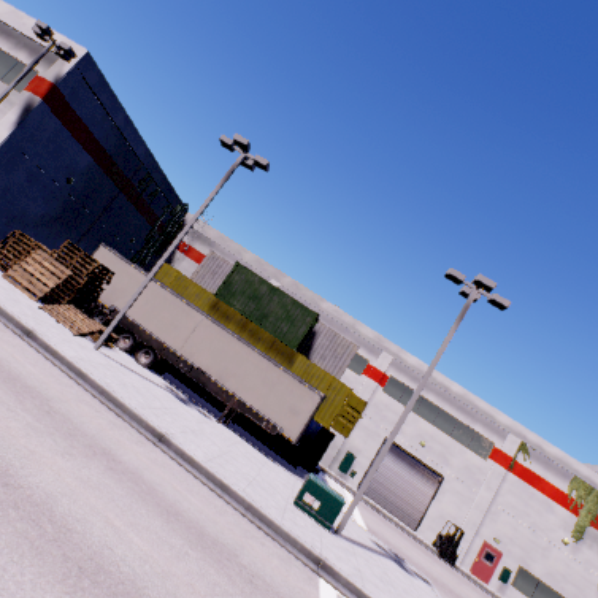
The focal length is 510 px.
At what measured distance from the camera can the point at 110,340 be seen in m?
21.9

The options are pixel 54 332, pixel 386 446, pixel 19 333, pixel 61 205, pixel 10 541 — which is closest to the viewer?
pixel 10 541

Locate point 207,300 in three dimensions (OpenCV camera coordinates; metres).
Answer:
(-6.01, -0.06, 32.97)

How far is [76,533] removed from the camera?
696 centimetres

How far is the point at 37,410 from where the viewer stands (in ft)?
33.0

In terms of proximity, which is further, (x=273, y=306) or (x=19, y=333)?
(x=273, y=306)

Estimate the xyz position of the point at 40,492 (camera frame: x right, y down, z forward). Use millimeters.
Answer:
(-3573, 2611, 7251)

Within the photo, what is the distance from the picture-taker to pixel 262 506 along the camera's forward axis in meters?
14.2

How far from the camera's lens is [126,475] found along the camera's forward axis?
10198 mm

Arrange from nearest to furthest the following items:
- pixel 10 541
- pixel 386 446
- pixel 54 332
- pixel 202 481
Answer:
pixel 10 541
pixel 202 481
pixel 54 332
pixel 386 446

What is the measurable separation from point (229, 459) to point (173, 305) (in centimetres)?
1290

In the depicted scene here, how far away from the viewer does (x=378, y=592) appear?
46.7ft

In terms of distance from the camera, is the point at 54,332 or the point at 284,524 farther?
the point at 54,332

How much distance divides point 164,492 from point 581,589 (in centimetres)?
3936

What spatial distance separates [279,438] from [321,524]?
13057mm

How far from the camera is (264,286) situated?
32814mm

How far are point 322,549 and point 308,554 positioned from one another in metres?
1.11

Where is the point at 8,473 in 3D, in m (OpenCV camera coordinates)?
(-3.96, 2.32, 7.11)

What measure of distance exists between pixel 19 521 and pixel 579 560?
43233mm

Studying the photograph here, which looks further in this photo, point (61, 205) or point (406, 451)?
point (406, 451)

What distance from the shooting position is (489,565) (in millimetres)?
39584

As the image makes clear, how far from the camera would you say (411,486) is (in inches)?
1613

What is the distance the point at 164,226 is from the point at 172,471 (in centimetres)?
3376
